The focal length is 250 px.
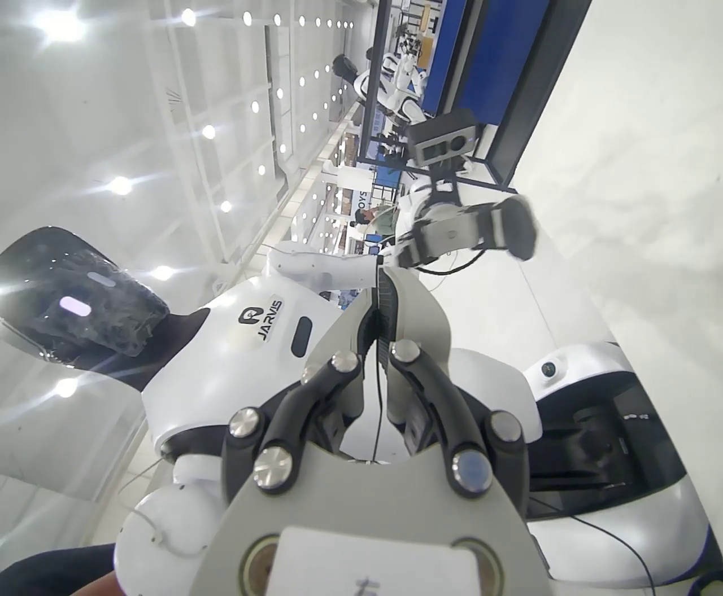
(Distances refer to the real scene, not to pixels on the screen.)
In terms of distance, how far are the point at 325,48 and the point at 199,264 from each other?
193.96 inches

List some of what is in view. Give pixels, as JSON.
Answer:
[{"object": "thin black zip tie", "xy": [380, 408]}]

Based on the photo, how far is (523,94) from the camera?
1.167 meters

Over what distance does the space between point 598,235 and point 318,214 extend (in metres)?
5.408

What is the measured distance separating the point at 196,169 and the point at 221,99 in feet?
3.535

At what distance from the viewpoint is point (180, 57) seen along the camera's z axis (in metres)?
2.835

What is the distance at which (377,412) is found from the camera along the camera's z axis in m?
0.390

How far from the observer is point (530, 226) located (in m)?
0.235

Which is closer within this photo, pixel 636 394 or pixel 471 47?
pixel 636 394

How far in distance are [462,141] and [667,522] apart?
0.774 meters

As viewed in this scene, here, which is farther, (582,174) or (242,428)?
(582,174)

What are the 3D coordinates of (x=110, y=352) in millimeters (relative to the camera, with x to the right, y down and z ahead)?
(-400, 109, 370)

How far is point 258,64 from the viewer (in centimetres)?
397.1

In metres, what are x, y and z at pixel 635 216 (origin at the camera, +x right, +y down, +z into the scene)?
(0.312, -0.077, 0.311)

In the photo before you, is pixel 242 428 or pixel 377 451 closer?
pixel 242 428

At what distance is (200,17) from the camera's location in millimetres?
2949

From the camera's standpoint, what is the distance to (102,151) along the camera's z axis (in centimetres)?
231.0

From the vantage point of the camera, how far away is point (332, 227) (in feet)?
17.764
